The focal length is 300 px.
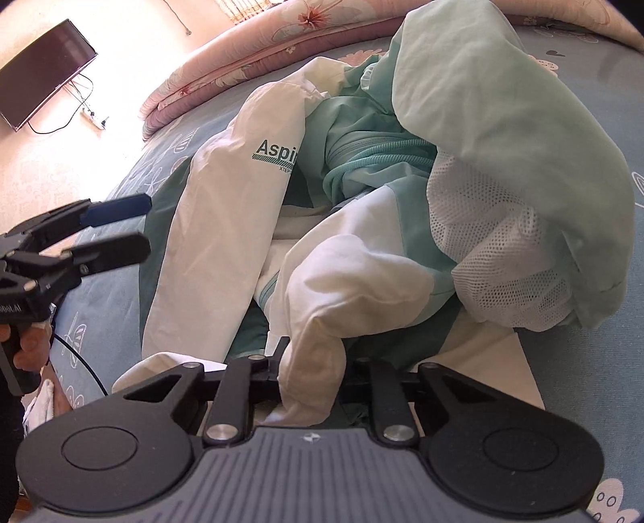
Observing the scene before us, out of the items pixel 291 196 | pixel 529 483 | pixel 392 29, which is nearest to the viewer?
pixel 529 483

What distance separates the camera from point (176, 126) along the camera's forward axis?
3.072 feet

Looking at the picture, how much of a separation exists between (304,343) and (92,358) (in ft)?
1.814

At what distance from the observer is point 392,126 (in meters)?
0.223

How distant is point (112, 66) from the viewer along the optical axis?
1282 mm

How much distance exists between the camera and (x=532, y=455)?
0.131ft

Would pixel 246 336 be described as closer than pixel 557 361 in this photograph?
No

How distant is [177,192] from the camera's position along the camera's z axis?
0.294m

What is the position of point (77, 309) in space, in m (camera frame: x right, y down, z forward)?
(-0.587, 0.082, 0.584)

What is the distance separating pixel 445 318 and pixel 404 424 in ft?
0.452

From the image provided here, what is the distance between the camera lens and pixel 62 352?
536 millimetres

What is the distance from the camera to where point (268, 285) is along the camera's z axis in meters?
0.228

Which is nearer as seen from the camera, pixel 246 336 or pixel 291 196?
pixel 246 336

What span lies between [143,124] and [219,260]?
1.475 metres

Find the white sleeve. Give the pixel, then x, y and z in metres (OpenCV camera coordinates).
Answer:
(322, 322), at (0.003, 0.013, 0.087)

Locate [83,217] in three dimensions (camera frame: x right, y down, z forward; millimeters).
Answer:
(-166, -43, 170)

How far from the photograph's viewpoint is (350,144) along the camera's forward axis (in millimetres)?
222

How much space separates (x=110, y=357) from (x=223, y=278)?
0.335m
